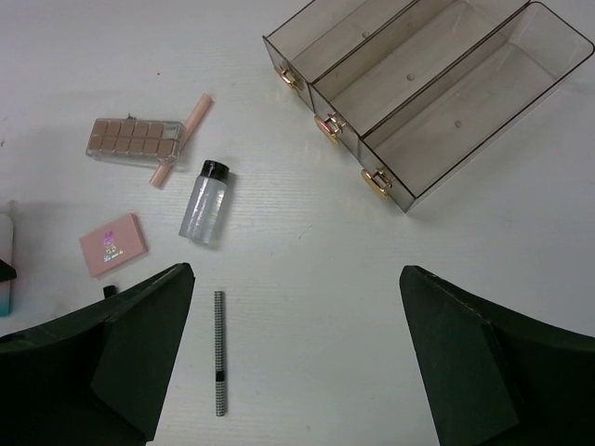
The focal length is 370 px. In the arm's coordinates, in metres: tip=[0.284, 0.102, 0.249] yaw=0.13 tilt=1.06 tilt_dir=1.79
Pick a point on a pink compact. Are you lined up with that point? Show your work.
Pink compact: at (112, 245)
Where the gripper would land if lowered vertically: (334, 287)
Error right in the image ≈ -0.259 m
Error up in the image ≈ 0.049 m
Image right, in the arm's axes = (cos(yaw), sin(yaw)) = (cos(0.13), sin(0.13)) = (0.992, 0.130)
Image up, in the arm's axes = (-sin(yaw), cos(yaw)) = (-0.130, 0.992)
Move = error right × image right + error up × image up = -0.259 × (0.992, 0.130) + 0.049 × (-0.130, 0.992) = (-0.263, 0.015) m
Goal = tip + move = (0.284, 0.102) + (-0.263, 0.015) = (0.021, 0.117) m
Distance to move = √((-0.263)² + 0.015²) = 0.263 m
Lined up (within 0.02 m)? 0.263 ≥ 0.02, so no
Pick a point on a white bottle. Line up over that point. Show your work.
White bottle: at (205, 202)
Where the gripper would land if lowered vertically: (334, 287)
Error right in the image ≈ -0.136 m
Error up in the image ≈ 0.092 m
Image right, in the arm's axes = (cos(yaw), sin(yaw)) = (cos(0.13), sin(0.13)) = (0.992, 0.130)
Image up, in the arm's axes = (-sin(yaw), cos(yaw)) = (-0.130, 0.992)
Move = error right × image right + error up × image up = -0.136 × (0.992, 0.130) + 0.092 × (-0.130, 0.992) = (-0.147, 0.074) m
Goal = tip + move = (0.284, 0.102) + (-0.147, 0.074) = (0.137, 0.176) m
Distance to move = √((-0.147)² + 0.074²) = 0.165 m
Already lined up (within 0.02 m)? 0.165 ≥ 0.02, so no
